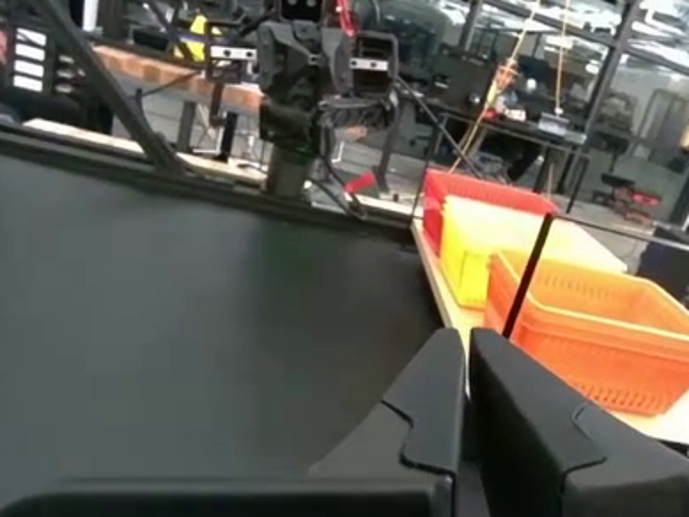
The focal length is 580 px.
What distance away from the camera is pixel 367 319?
1.751ft

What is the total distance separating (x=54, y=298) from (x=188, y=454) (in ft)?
0.62

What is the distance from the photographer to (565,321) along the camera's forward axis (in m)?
0.35

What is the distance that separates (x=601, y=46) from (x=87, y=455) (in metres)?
4.45

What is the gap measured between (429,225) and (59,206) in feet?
1.24

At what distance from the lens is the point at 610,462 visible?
5.8 centimetres

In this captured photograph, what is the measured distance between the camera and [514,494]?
0.07 meters

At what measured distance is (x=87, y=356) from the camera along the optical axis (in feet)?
1.29

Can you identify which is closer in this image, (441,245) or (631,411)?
(631,411)

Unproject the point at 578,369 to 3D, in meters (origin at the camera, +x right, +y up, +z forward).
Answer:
(0.152, -0.072, 0.360)

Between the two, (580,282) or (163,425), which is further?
(580,282)

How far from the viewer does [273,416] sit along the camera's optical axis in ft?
1.23

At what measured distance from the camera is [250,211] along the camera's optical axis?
2.403 ft

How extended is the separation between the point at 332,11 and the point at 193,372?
0.37 m

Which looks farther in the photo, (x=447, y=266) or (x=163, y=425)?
(x=447, y=266)

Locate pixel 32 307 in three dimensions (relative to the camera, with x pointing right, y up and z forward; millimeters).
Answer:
(-215, -34, 435)

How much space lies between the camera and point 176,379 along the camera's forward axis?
392 mm

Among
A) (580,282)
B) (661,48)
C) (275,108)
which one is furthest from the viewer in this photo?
(661,48)

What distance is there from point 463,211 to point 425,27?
11.978 ft

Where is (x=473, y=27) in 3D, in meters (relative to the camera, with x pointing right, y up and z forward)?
(0.871, 1.552, 3.838)

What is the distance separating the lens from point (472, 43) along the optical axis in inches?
155.16

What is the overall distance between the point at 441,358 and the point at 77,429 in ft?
0.98

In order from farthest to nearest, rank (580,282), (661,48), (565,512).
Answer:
(661,48)
(580,282)
(565,512)
